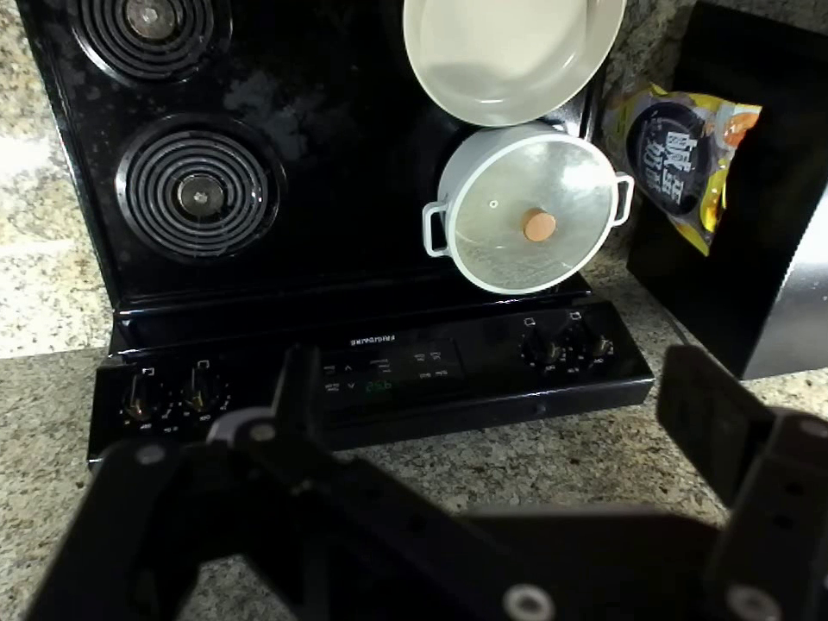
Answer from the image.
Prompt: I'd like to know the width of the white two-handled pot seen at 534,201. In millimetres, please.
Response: I'd say 241 mm.

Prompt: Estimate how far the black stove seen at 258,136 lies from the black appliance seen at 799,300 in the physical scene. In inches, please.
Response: It comes to 29.6 in.

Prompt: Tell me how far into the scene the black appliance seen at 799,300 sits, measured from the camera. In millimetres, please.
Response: Maybe 847 mm.

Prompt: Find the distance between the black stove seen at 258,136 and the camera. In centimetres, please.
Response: Estimated at 83.0 cm.

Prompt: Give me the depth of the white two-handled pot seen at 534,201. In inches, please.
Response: 34.1 in from the camera.

